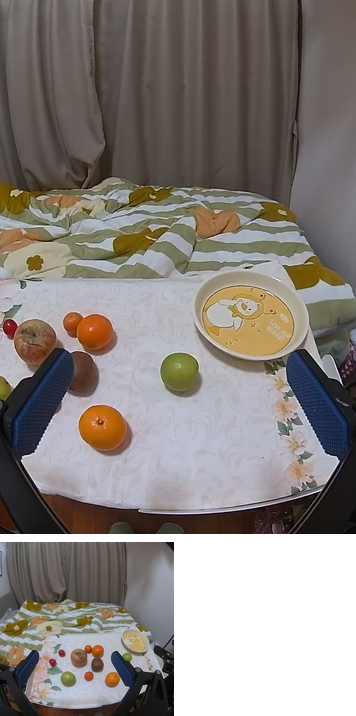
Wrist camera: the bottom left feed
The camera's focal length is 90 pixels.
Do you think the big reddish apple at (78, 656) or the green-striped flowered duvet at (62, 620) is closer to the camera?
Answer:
The big reddish apple.
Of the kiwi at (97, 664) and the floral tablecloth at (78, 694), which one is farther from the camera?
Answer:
The kiwi.
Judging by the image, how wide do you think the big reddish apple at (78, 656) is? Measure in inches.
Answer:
About 2.7 inches.
